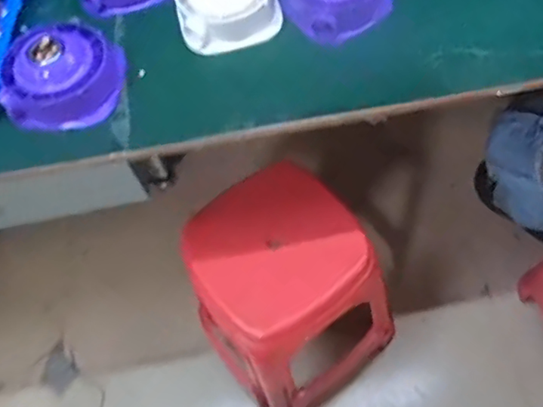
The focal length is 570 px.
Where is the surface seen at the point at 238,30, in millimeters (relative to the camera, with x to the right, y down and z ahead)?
(-42, -225, 745)

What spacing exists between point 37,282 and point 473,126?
1.11m

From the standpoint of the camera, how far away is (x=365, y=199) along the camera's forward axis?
137.5cm

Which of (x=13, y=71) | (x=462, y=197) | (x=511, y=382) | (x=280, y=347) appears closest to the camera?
(x=13, y=71)

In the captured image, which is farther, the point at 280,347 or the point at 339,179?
the point at 339,179

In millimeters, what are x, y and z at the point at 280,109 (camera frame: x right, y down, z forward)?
(14, -141, 850)

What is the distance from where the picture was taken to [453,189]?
4.516ft

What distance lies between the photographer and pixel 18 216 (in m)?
1.40

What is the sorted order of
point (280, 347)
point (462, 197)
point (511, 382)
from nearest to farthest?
point (280, 347) < point (511, 382) < point (462, 197)

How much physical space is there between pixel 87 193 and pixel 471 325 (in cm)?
94.0

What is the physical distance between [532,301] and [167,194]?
912 mm

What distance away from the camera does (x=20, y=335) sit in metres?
1.37

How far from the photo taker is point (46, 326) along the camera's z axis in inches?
54.23

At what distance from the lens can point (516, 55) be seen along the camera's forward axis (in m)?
0.71

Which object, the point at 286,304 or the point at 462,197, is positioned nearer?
the point at 286,304

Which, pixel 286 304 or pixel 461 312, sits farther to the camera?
pixel 461 312

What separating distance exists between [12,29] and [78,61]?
14.9 centimetres

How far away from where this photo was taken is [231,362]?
1.15 meters

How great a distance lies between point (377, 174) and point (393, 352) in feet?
1.38

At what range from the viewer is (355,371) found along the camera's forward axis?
4.012ft

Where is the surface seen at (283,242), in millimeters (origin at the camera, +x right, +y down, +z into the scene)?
(22, 65, 958)

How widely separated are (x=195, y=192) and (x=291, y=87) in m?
0.68

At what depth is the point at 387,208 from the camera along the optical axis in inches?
54.06
